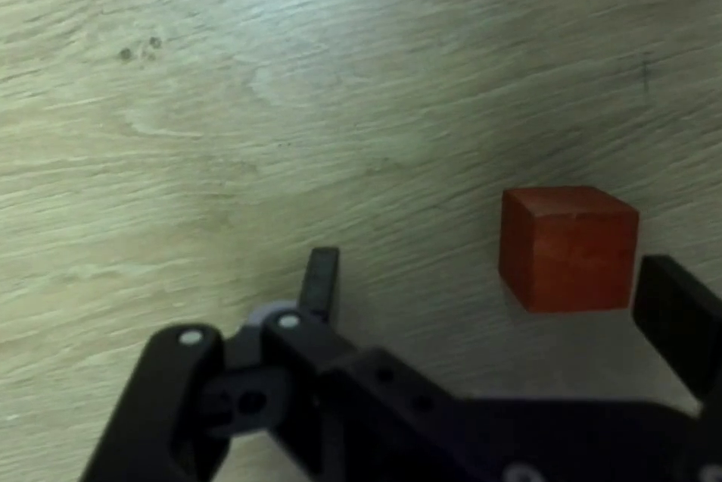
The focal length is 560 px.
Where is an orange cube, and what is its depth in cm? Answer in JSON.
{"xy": [568, 229], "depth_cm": 18.8}
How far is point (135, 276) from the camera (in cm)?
22.7
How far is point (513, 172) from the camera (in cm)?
22.8
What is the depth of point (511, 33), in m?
0.213
